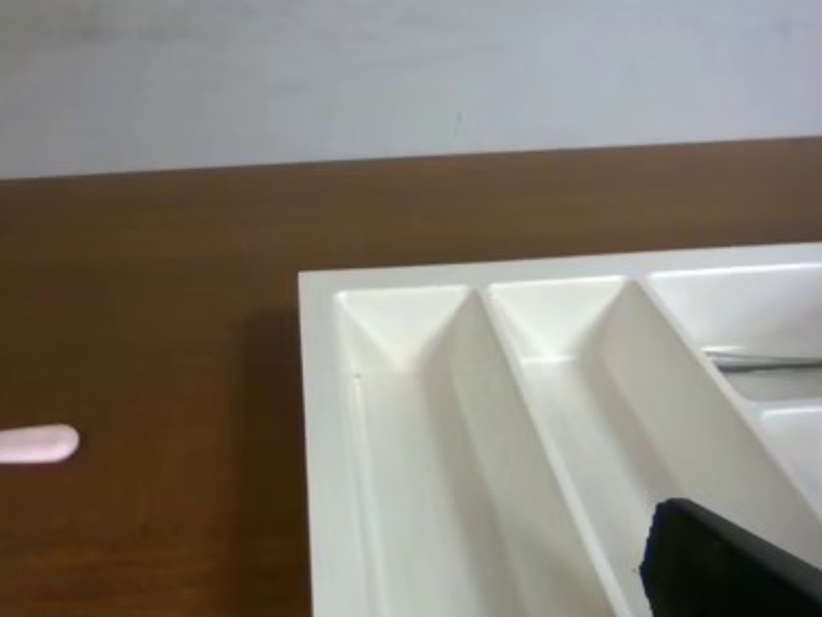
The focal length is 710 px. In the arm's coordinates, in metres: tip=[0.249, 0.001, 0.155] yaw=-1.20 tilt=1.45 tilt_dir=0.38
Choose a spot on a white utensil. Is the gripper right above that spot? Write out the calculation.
White utensil: at (44, 442)
Going straight down, the gripper lands: below the image
Error right in the image ≈ -0.140 m
Error up in the image ≈ 0.183 m
Image right, in the arm's axes = (cos(yaw), sin(yaw)) = (cos(-1.20), sin(-1.20)) = (0.362, -0.932)
Image up, in the arm's axes = (-sin(yaw), cos(yaw)) = (0.932, 0.362)
Move = error right * image right + error up * image up = -0.140 * (0.362, -0.932) + 0.183 * (0.932, 0.362) = (0.120, 0.197) m
Target = tip + move = (0.249, 0.001) + (0.120, 0.197) = (0.369, 0.198) m
Length of the move = sqrt(0.120^2 + 0.197^2) = 0.231 m
Lined up (within 0.02 m)? 0.231 >= 0.02, so no
